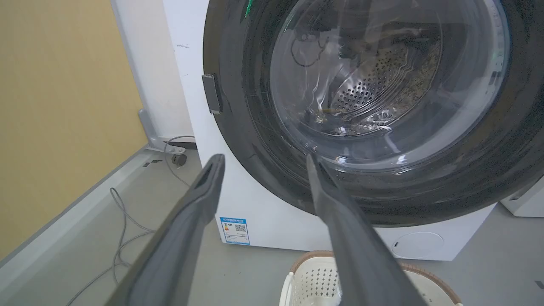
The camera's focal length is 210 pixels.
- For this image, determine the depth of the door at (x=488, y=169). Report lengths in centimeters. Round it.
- approx. 31 cm
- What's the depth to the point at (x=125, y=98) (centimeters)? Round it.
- approx. 87 cm
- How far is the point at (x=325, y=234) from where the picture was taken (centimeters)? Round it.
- approx. 50 cm
